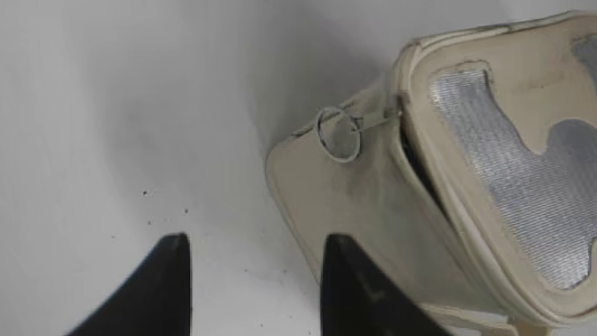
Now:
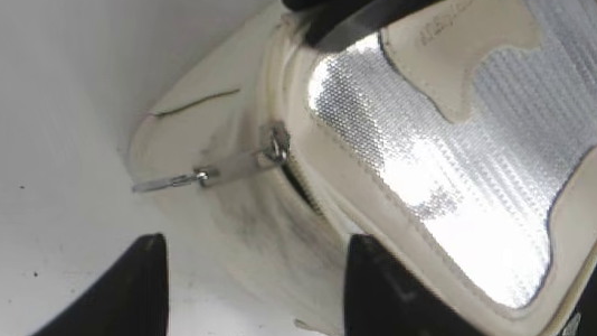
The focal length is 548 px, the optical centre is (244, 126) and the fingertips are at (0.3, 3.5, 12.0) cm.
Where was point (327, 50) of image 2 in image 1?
[446, 67]
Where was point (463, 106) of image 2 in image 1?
[539, 144]
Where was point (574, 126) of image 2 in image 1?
out of view
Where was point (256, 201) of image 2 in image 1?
[370, 153]
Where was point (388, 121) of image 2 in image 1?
[481, 129]
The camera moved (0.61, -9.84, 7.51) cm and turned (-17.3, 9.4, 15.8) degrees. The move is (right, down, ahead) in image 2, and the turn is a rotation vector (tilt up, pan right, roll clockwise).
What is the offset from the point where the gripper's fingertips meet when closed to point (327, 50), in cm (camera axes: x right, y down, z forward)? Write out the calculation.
In image 1: (446, 67)
Lens distortion: small
With the camera's turn undone = (446, 67) rotated by (17.3, -9.4, -15.8) degrees = (315, -148)
Disparity in y = -148 - 50 = -198 px
Pixels from centre = -148 - 126 = -274 px
Depth = (focal length × move down - pixels from centre × move ahead) / disparity = (548 × (-9.84) - (-274) × 7.51) / (-198) = (-5392.32 - (-2057.74)) / (-198) = -3334.58 / (-198) = 16.8 cm
Right of the camera = (x - centre x) × depth / focal length = (327 - 244) × 16.8 / 548 = 2.5 cm
Down from the camera = (y - centre y) × depth / focal length = (50 - 126) × 16.8 / 548 = -2.3 cm
From the fingertips = (right, down, depth) - fingertips = (2.5, -2.3, 16.8) - (0.3, 3.5, 12.0) = (2.2, -5.8, 4.8) cm
Between the fingers? no
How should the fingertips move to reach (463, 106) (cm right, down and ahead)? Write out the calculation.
In image 1: (539, 144)
Lens distortion: small
With the camera's turn undone = (539, 144) rotated by (17.3, -9.4, -15.8) degrees = (416, -88)
Disparity in y = -88 - 106 = -194 px
Pixels from centre = -88 - 126 = -214 px
Depth = (focal length × move down - pixels from centre × move ahead) / disparity = (548 × (-9.84) - (-214) × 7.51) / (-194) = (-5392.32 - (-1607.14)) / (-194) = -3785.18 / (-194) = 19.5 cm
Right of the camera = (x - centre x) × depth / focal length = (463 - 244) × 19.5 / 548 = 7.8 cm
Down from the camera = (y - centre y) × depth / focal length = (106 - 126) × 19.5 / 548 = -0.7 cm
From the fingertips = (right, down, depth) - fingertips = (7.8, -0.7, 19.5) - (0.3, 3.5, 12.0) = (7.5, -4.2, 7.5) cm
Between the fingers? no
